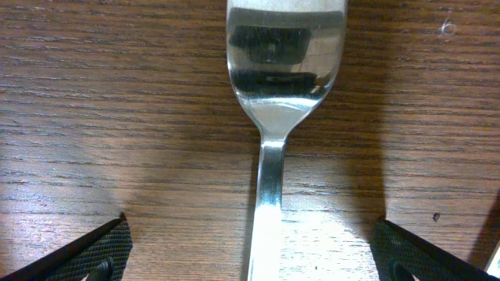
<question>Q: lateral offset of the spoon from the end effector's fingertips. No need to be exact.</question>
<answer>0.01m to the right</answer>
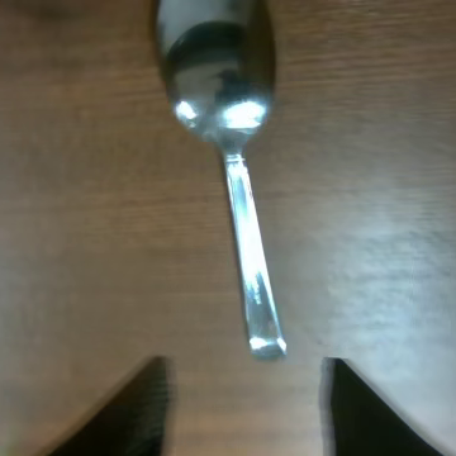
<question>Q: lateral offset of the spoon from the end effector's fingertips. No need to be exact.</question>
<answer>0.01m to the left</answer>
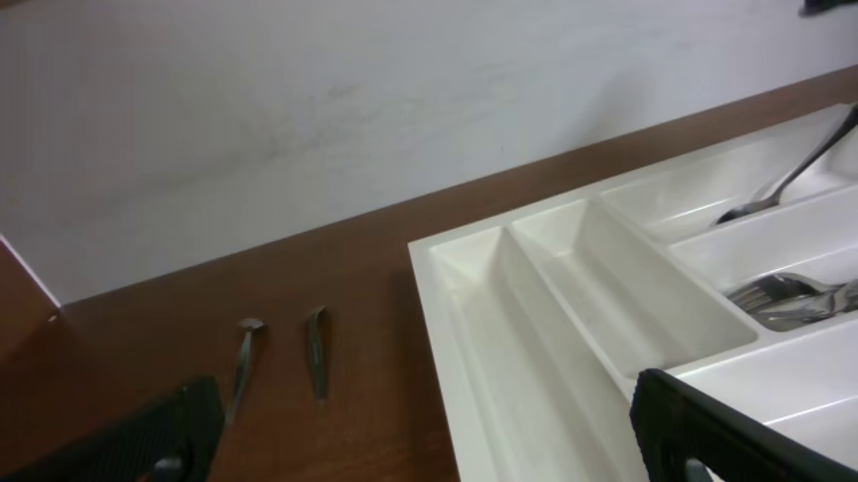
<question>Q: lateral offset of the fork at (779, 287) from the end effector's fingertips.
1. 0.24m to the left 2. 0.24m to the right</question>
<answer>2</answer>
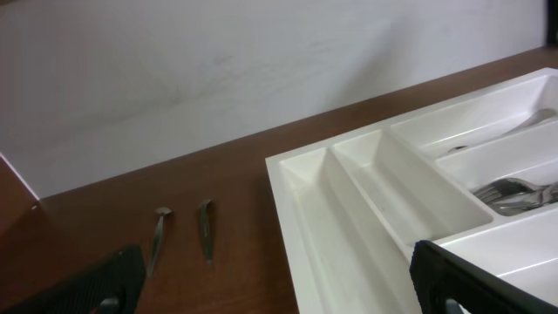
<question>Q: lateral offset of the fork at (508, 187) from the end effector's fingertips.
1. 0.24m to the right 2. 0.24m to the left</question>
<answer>1</answer>
